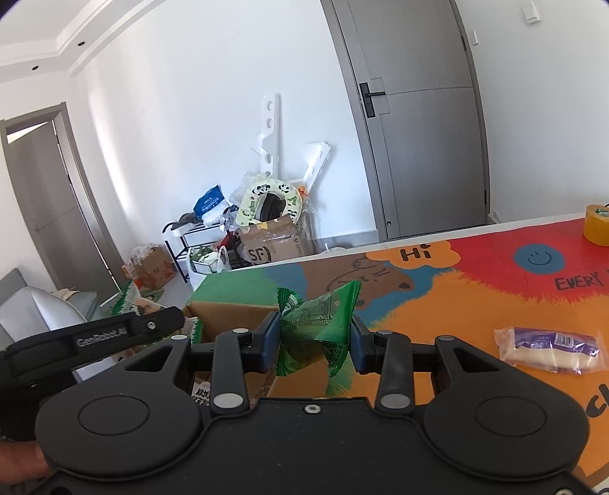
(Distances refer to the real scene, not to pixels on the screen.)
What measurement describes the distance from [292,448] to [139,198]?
2703mm

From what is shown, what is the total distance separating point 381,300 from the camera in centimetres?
38.9

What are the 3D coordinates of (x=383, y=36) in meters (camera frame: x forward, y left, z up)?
(1.360, -0.442, 1.339)

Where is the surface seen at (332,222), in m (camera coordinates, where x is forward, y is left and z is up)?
(2.022, -0.149, 0.208)

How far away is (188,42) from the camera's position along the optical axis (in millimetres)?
1499

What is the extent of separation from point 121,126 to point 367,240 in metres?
2.270

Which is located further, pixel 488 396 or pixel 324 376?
pixel 324 376

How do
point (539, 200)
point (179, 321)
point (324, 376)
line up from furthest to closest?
point (539, 200)
point (324, 376)
point (179, 321)

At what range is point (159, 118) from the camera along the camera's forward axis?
1.812 meters

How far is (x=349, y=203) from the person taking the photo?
1936mm

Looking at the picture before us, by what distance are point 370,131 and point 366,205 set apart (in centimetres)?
51.0

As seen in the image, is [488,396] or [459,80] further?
[459,80]

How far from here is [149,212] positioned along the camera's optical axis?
2.248 meters

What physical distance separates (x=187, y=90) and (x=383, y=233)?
5.839 feet

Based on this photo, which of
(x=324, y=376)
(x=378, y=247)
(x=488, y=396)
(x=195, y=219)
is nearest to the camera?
(x=488, y=396)

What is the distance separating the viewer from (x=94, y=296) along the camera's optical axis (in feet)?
4.088

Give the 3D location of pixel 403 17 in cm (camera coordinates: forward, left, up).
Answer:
(126.4, -57.3, 147.4)

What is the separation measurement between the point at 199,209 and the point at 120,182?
1023 mm

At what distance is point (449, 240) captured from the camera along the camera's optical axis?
0.474 m

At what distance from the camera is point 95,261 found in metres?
2.201

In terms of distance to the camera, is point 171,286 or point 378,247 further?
point 171,286

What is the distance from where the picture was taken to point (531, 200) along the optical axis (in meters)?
1.133

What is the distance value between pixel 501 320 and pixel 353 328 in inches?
10.93
